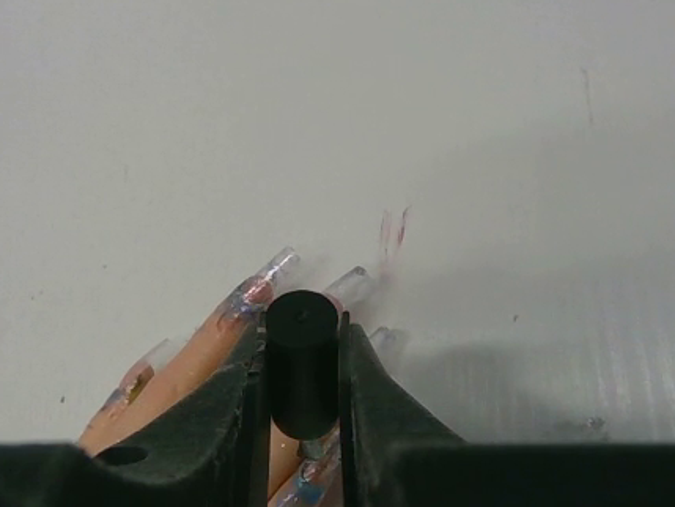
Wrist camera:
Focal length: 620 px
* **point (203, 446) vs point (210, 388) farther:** Point (210, 388)
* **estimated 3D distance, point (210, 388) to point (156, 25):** 23.5 centimeters
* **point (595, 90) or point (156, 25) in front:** Point (595, 90)
